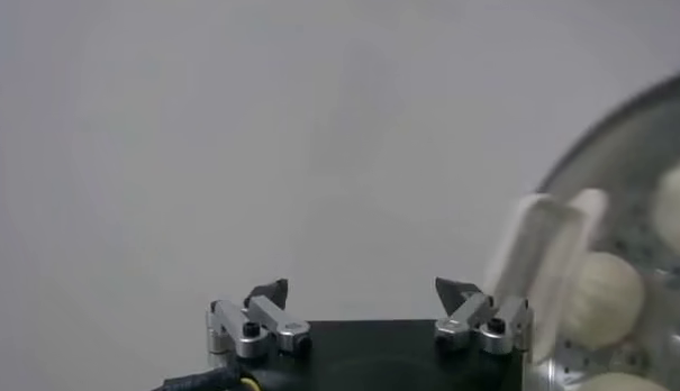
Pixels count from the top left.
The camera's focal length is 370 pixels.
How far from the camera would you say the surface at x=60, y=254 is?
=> 46.1 centimeters
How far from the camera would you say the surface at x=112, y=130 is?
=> 46.4 centimeters
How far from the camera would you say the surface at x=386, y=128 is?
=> 45.8 centimeters
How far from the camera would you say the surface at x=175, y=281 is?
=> 45.9 centimeters
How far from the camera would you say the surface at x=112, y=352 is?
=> 45.6 centimeters
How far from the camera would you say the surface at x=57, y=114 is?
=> 46.3 centimeters
